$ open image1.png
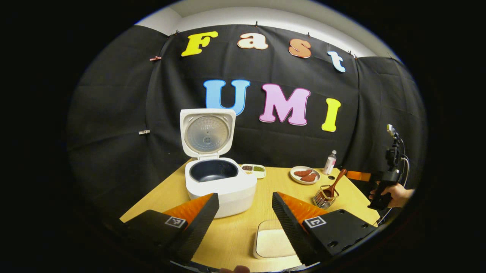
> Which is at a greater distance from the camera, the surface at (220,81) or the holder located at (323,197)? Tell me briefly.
The surface at (220,81) is farther.
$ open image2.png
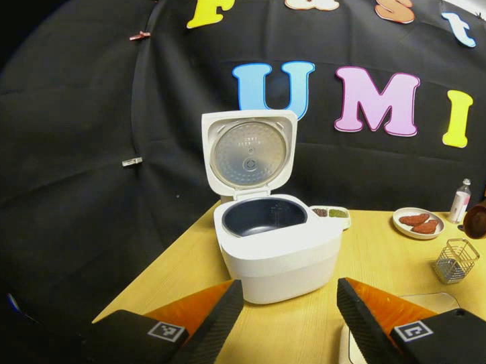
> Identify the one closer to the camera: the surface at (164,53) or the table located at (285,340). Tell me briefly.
The table located at (285,340), it seems.
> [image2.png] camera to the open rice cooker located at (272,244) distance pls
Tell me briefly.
It's 349 millimeters away.
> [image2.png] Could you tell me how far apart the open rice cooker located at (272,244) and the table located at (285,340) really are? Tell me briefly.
That's roughly 223 millimeters.
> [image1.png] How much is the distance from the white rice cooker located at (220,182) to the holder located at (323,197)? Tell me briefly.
Approximately 433 millimeters.
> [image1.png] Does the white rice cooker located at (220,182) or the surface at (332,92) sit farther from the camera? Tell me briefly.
The surface at (332,92) is more distant.
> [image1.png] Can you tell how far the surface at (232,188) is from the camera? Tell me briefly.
Maybe 331 millimeters.
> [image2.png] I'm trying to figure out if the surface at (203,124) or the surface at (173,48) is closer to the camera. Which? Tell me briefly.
Looks like the surface at (203,124).
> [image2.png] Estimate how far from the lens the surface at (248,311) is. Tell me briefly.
Around 376 millimeters.
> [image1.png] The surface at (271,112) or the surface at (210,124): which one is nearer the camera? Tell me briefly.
I'd say the surface at (210,124).
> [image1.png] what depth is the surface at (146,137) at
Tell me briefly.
Roughly 755 millimeters.
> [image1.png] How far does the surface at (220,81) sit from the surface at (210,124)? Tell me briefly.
Just about 426 millimeters.
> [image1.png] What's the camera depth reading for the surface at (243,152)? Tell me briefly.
I'd estimate 855 millimeters.
